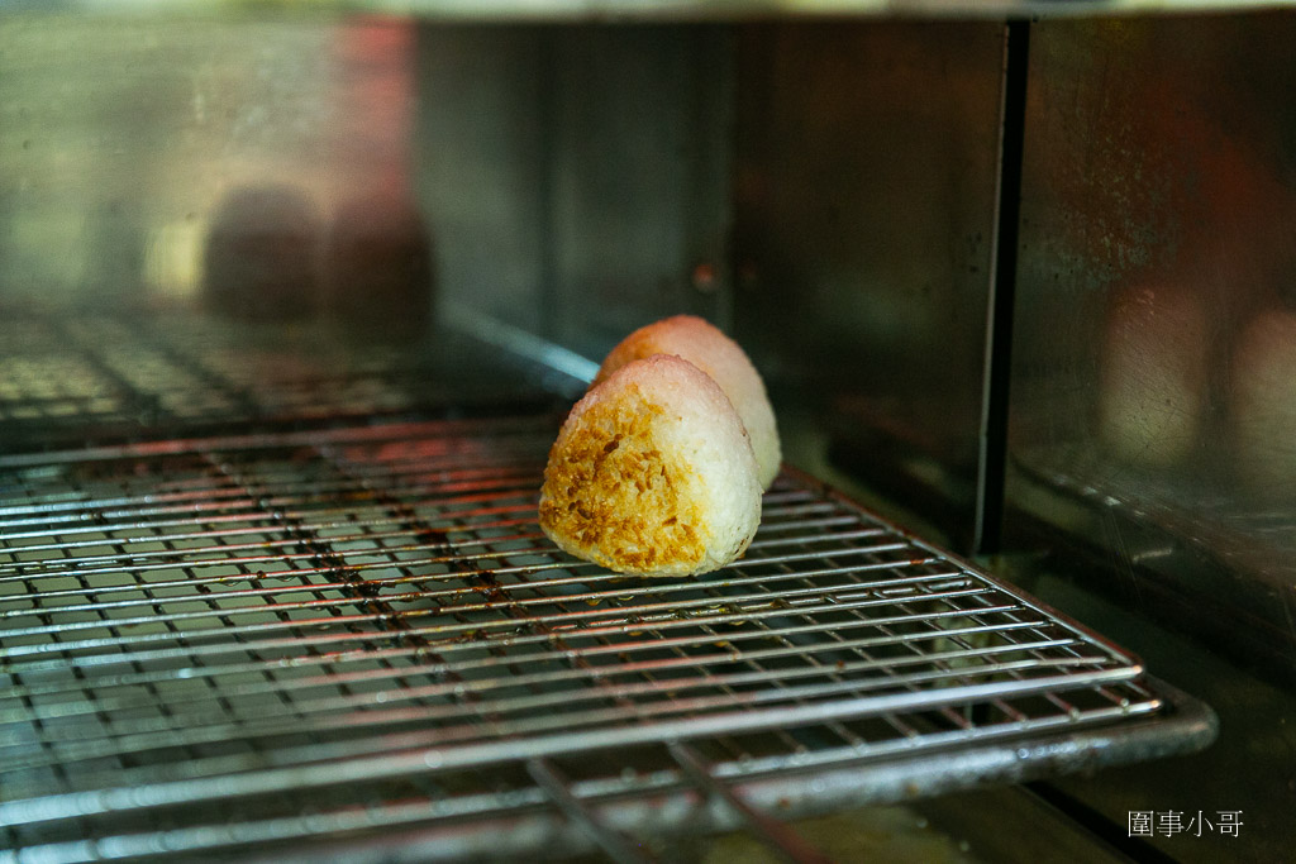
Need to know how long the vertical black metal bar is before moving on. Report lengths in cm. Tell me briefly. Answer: Physically, the vertical black metal bar is about 19.2cm in length.
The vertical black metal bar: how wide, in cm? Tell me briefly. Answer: From the image, the width of the vertical black metal bar is estimated at 0.8cm.
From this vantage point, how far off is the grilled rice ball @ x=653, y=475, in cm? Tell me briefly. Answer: The grilled rice ball @ x=653, y=475 sits 70.6cm from the camera.
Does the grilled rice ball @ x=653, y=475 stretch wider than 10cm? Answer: no
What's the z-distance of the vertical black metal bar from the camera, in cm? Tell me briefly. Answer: Measured from the camera, the vertical black metal bar is 75.8cm away.
